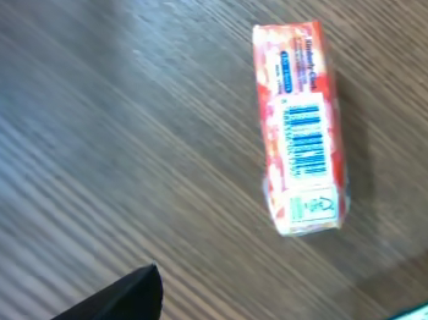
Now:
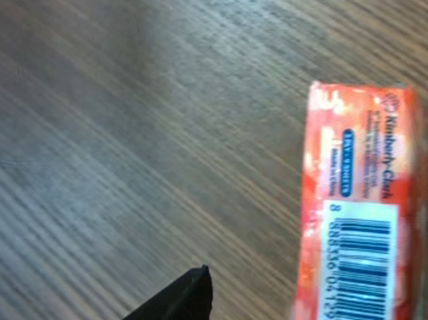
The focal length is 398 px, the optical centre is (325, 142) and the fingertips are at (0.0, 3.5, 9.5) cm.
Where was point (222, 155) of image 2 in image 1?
[177, 79]
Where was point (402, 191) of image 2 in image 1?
[322, 83]
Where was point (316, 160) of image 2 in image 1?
[265, 74]
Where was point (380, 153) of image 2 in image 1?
[305, 62]
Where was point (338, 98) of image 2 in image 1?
[273, 33]
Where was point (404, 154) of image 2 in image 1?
[320, 61]
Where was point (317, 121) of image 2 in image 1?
[261, 49]
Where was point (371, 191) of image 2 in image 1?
[303, 86]
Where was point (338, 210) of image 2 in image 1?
[286, 102]
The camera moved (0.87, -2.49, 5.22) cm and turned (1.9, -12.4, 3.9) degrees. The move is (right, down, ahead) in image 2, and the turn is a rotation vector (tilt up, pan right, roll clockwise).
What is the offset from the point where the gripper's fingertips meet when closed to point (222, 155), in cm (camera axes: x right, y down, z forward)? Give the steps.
In image 1: (177, 79)
Lens distortion: small
Without the rotation = (177, 79) rotated by (-1.9, 12.4, -3.9) degrees = (266, 102)
Disparity in y = 102 - 155 = -53 px
Pixels from centre = 102 - 142 = -40 px
Depth = (focal length × move down - pixels from centre × move ahead) / disparity = (398 × (-2.49) - (-40) × 5.22) / (-53) = (-991.02 - (-208.8)) / (-53) = -782.22 / (-53) = 14.8 cm
Right of the camera = (x - centre x) × depth / focal length = (222 - 325) × 14.8 / 398 = -3.8 cm
Down from the camera = (y - centre y) × depth / focal length = (155 - 142) × 14.8 / 398 = 0.5 cm
From the fingertips = (right, down, depth) - fingertips = (-3.8, 0.5, 14.8) - (0.0, 3.5, 9.5) = (-3.8, -3.0, 5.3) cm
Between the fingers? no
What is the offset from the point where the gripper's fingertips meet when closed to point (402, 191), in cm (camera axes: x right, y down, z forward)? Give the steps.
In image 1: (322, 83)
Lens distortion: small
Without the rotation = (322, 83) rotated by (-1.9, 12.4, -3.9) degrees = (405, 93)
Disparity in y = 93 - 191 = -98 px
Pixels from centre = 93 - 142 = -49 px
Depth = (focal length × move down - pixels from centre × move ahead) / disparity = (398 × (-2.49) - (-49) × 5.22) / (-98) = (-991.02 - (-255.78)) / (-98) = -735.24 / (-98) = 7.5 cm
Right of the camera = (x - centre x) × depth / focal length = (402 - 325) × 7.5 / 398 = 1.5 cm
Down from the camera = (y - centre y) × depth / focal length = (191 - 142) × 7.5 / 398 = 0.9 cm
From the fingertips = (right, down, depth) - fingertips = (1.5, 0.9, 7.5) - (0.0, 3.5, 9.5) = (1.5, -2.6, -2.0) cm
Between the fingers? no
